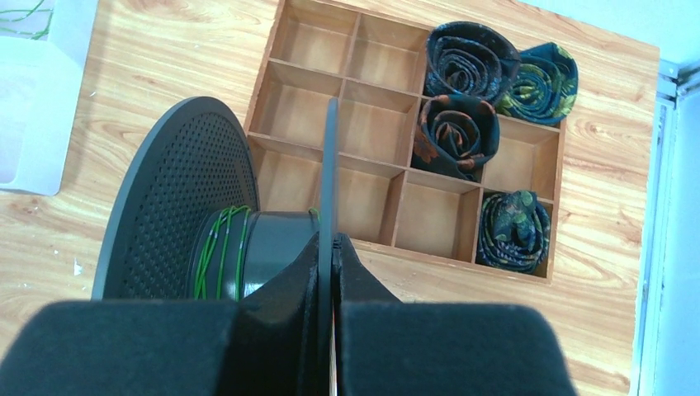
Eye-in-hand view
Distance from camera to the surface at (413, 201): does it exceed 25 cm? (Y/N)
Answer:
Y
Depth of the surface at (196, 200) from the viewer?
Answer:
15.5 cm
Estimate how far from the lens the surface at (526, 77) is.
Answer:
41.6 cm
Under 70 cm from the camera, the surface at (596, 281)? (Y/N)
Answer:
Y
